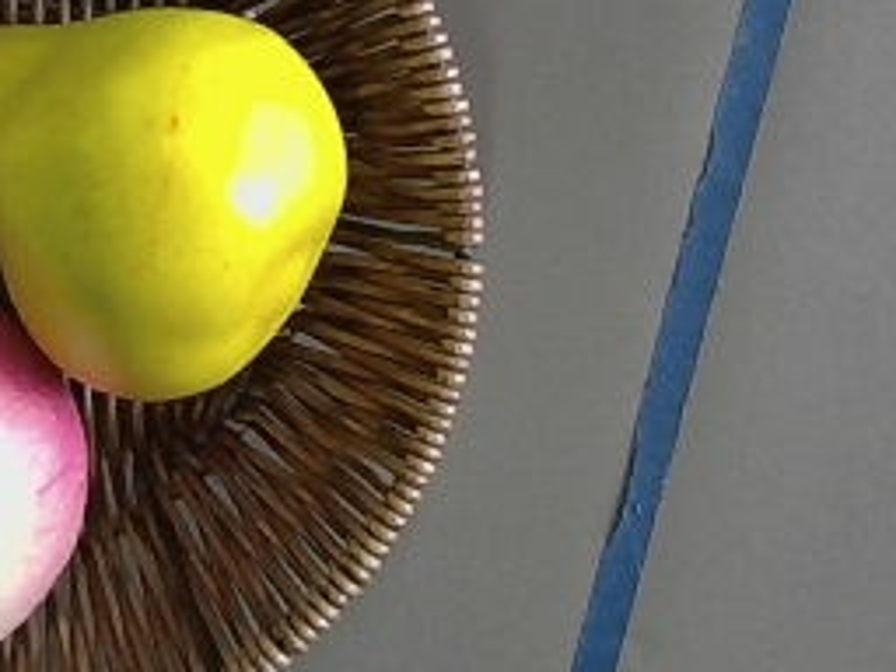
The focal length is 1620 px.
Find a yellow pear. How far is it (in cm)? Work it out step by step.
Pixel: (148, 159)
Edges: (74, 24), (255, 352)
Size in the image = sqrt((255 - 74)^2 + (352 - 24)^2) = 375 px
Actual size: about 7.1 cm
Distance from the camera = focal length * actual size / size in the image = 1620 * 7.1 / 375 = 30.7 cm
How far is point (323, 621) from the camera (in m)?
0.33
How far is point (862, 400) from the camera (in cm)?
37.1
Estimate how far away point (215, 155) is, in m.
0.29
